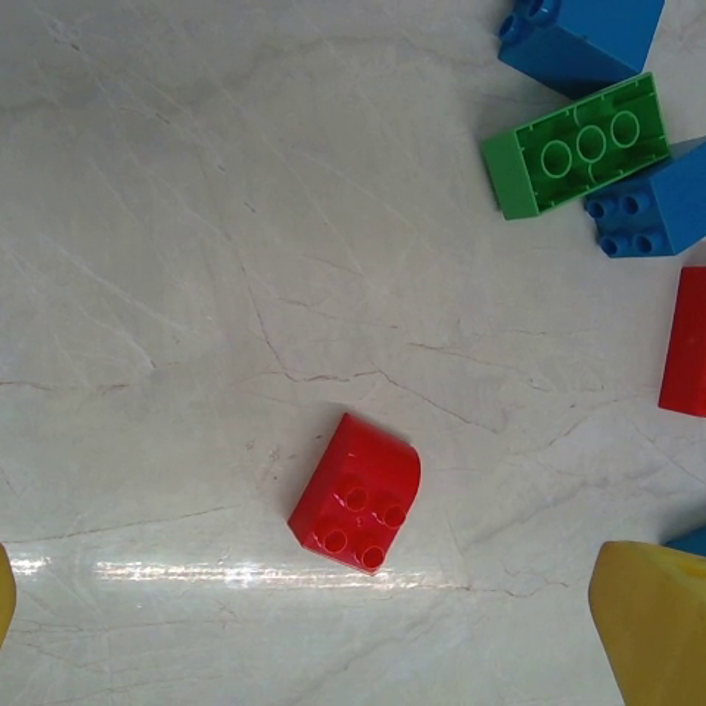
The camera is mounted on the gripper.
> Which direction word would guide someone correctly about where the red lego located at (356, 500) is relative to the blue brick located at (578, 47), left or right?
left
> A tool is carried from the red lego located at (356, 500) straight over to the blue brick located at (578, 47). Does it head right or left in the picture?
right
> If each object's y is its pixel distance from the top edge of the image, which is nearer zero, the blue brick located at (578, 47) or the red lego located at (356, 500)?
the blue brick
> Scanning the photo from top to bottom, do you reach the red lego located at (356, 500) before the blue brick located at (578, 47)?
no
